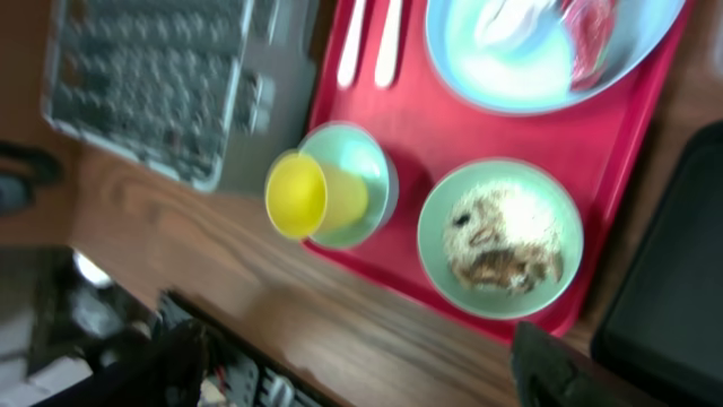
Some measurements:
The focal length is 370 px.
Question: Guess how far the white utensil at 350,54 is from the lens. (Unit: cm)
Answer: 39.5 cm

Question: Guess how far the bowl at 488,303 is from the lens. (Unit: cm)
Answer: 29.2 cm

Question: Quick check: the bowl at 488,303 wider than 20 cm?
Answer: no

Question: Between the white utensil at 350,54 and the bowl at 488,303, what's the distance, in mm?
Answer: 284 mm

